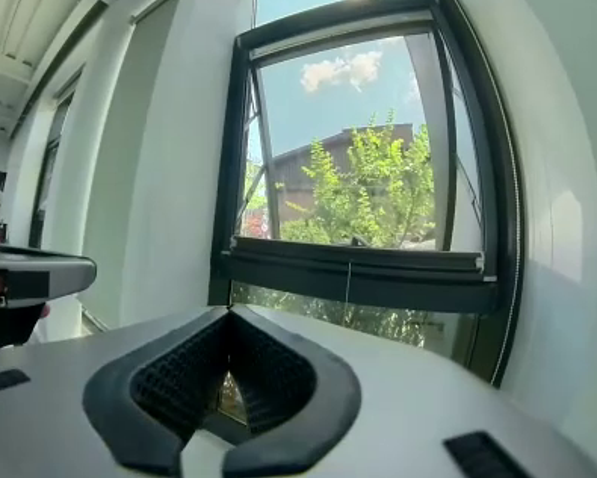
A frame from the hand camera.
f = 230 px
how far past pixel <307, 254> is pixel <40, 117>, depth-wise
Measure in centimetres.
Around 67.7 centimetres
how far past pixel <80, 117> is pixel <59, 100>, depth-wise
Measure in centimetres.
Around 58.2 centimetres
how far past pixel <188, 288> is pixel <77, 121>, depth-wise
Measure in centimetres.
Around 16.2 centimetres
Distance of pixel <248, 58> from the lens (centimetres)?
Around 67.4 centimetres
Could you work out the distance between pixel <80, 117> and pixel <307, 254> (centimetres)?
Around 134.0 centimetres
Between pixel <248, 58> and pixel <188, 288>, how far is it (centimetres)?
Around 82.4 centimetres
